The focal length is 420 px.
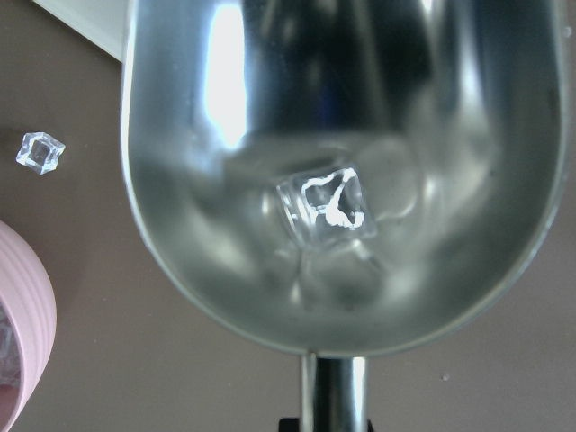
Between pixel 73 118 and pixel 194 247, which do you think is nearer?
pixel 194 247

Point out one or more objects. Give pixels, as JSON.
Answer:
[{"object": "single ice cube", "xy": [324, 211]}]

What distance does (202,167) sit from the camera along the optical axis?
15.6 cm

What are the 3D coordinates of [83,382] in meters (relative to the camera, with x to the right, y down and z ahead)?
(-0.189, 0.154, 0.382)

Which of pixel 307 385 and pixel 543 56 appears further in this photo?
pixel 543 56

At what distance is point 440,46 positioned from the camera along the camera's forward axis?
0.16 metres

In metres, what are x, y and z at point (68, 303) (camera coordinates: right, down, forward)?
(-0.191, 0.077, 0.361)

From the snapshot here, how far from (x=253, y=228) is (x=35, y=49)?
267mm

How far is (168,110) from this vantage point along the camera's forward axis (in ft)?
0.52

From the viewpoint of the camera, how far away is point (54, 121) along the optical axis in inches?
12.64

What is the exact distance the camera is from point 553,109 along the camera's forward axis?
18.5cm

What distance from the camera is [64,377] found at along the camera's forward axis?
0.38m

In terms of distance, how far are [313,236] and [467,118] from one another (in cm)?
8.0

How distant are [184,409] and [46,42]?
327 millimetres

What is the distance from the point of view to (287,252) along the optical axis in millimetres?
151

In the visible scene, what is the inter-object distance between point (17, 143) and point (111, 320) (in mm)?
164

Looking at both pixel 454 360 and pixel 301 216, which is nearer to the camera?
pixel 301 216

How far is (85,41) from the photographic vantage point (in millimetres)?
304
